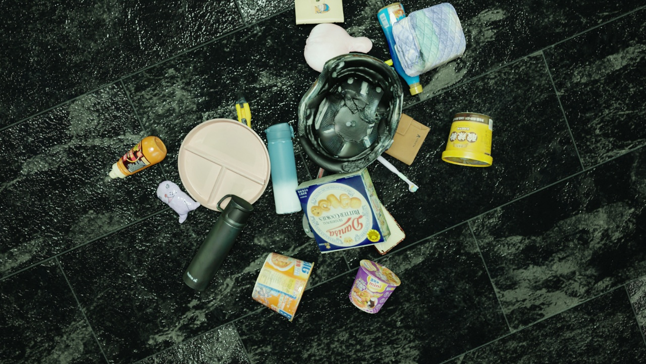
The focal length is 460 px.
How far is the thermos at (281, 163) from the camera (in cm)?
113.9
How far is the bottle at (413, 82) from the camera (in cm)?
112.7
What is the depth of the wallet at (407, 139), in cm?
116.4
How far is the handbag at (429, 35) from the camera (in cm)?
108.2
